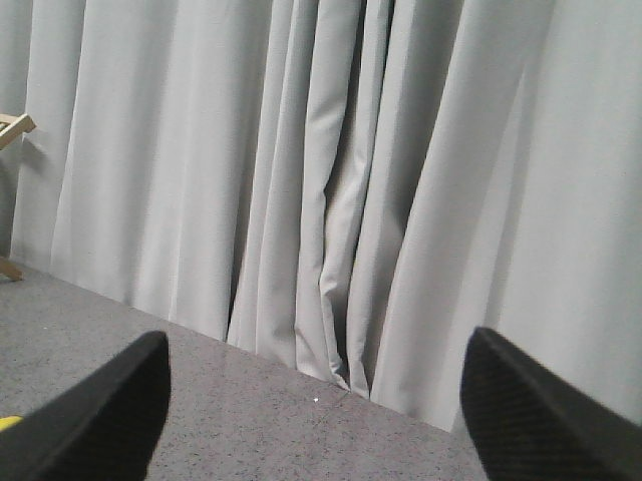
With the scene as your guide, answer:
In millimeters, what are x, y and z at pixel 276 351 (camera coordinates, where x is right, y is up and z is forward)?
(-68, -172, 697)

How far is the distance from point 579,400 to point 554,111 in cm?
53.9

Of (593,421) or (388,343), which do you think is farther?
(388,343)

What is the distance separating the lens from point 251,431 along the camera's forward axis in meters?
0.534

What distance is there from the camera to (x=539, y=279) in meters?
0.570

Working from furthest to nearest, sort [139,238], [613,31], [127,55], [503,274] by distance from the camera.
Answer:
1. [139,238]
2. [127,55]
3. [503,274]
4. [613,31]

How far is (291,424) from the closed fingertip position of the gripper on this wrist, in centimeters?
48.2

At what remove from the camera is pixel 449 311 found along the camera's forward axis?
61.2 cm

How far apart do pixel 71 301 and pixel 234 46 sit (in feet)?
1.565

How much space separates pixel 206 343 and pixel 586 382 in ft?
1.618

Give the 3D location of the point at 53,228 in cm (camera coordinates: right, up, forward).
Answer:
(-48.0, 0.1, 87.9)

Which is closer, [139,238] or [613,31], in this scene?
[613,31]

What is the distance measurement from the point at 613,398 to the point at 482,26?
41.9 cm

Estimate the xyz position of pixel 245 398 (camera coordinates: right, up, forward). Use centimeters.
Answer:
(-9.5, -20.4, 59.5)

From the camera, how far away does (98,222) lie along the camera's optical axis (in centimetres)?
82.0

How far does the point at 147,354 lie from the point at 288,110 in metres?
0.558

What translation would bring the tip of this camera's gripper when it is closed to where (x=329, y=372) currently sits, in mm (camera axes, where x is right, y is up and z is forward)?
(6, -160, 544)

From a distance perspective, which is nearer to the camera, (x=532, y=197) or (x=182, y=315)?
(x=532, y=197)

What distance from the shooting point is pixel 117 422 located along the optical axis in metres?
0.086

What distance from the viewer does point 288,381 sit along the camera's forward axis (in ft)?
2.143

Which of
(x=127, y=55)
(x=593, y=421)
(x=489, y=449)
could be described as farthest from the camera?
(x=127, y=55)

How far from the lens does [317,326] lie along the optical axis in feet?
2.150

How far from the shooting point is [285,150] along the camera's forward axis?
638 mm

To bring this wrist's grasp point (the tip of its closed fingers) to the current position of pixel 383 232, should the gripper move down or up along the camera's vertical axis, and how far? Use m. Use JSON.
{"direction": "up", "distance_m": 0.028}

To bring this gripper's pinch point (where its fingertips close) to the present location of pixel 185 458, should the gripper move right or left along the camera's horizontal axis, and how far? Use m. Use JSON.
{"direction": "left", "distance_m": 0.134}

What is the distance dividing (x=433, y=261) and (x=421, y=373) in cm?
14.8

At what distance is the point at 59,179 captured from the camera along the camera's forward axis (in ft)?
2.805
